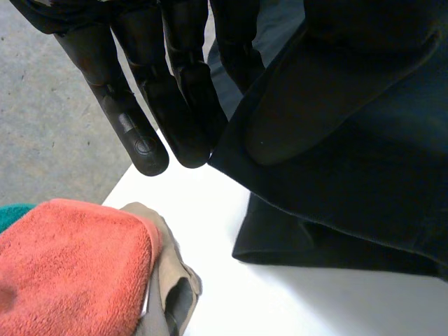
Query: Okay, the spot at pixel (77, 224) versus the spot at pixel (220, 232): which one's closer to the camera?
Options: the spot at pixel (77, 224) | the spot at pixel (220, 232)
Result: the spot at pixel (220, 232)
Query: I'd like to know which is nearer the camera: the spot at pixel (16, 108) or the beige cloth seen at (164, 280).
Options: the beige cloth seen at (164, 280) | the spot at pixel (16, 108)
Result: the beige cloth seen at (164, 280)
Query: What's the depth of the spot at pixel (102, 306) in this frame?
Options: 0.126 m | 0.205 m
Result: 0.205 m
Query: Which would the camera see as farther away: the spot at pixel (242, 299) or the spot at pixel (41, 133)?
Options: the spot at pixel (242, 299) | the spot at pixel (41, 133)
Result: the spot at pixel (41, 133)
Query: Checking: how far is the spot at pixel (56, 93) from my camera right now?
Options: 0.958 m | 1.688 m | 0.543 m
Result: 0.543 m
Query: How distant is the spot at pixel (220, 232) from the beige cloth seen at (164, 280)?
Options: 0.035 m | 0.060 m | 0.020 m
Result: 0.060 m
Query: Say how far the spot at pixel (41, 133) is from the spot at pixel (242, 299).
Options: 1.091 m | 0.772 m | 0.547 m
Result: 0.547 m
